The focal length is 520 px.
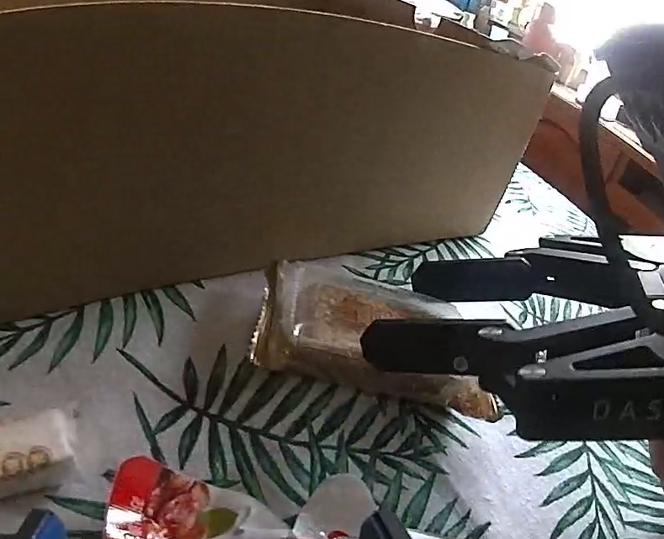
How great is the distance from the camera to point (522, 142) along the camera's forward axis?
0.297m

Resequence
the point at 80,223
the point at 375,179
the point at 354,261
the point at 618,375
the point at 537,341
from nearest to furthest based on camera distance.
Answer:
the point at 618,375 < the point at 537,341 < the point at 80,223 < the point at 375,179 < the point at 354,261

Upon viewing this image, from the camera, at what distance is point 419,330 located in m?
0.170

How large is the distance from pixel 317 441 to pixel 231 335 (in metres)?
0.058

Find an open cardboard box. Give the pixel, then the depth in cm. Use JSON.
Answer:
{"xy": [220, 137], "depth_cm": 18.3}

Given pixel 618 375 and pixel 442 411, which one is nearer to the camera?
pixel 618 375

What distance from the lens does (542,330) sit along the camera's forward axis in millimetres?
149

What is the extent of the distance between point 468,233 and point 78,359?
251 mm

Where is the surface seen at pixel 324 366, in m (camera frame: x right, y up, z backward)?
(-0.003, -0.036, -0.192)

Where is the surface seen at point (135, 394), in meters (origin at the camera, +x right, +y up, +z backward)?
(-0.069, -0.043, -0.169)

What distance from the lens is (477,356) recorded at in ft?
0.515

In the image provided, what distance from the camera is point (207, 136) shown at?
17.9 cm

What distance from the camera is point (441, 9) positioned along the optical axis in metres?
1.695

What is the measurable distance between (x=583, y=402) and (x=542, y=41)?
1777 mm

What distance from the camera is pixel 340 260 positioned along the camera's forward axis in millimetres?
270

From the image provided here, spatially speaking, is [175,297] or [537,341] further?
[175,297]

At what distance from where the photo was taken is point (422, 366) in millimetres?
171

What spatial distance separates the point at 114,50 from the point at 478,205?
9.30 inches
